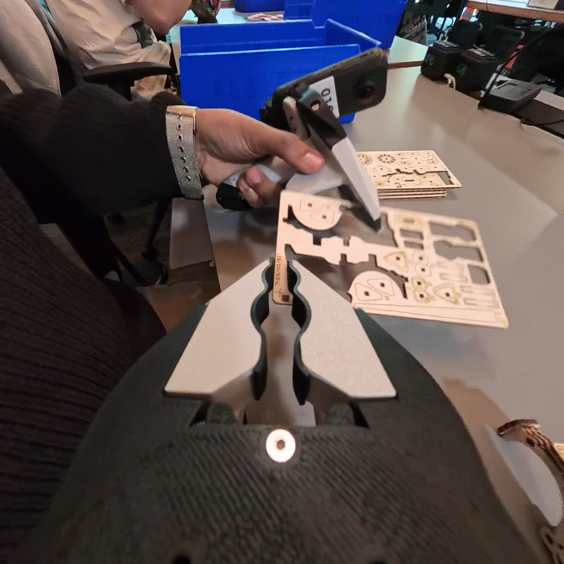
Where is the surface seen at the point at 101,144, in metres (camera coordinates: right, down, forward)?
(-0.163, -0.123, 0.213)

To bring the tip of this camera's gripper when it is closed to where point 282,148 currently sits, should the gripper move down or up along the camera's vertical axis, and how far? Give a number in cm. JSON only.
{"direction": "up", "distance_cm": 9.1}

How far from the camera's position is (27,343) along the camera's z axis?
0.12 meters

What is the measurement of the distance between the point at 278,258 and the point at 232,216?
0.15m

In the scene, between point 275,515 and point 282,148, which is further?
point 282,148

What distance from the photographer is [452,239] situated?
0.590 feet

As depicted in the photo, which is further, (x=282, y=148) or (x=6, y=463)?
(x=282, y=148)

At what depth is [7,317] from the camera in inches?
4.57

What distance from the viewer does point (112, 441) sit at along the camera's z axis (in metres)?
0.05

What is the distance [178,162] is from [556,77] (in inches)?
95.87

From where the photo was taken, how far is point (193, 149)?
212 mm

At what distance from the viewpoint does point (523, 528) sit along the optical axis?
0.415 feet

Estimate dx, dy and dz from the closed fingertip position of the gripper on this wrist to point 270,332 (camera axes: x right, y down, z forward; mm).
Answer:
(-10, 56, 40)

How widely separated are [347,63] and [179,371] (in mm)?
297

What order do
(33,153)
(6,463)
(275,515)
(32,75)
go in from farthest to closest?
(32,75)
(33,153)
(6,463)
(275,515)

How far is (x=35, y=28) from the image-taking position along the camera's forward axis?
59.8 cm

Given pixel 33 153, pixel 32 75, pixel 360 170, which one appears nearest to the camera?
pixel 360 170

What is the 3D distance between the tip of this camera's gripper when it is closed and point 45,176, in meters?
0.24

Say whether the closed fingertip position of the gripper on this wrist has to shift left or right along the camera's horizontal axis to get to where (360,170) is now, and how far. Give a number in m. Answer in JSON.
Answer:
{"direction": "right", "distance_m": 0.057}

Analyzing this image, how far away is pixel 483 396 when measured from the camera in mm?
164

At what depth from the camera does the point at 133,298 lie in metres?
0.27

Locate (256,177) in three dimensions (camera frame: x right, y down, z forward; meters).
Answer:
(-0.023, -0.092, 0.208)

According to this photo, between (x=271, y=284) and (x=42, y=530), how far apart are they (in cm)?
10.1

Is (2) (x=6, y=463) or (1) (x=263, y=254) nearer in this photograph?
(2) (x=6, y=463)

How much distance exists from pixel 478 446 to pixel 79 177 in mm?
380

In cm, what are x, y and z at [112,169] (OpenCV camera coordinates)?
(-16.0, -10.6, 22.3)

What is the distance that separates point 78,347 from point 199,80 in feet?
1.18
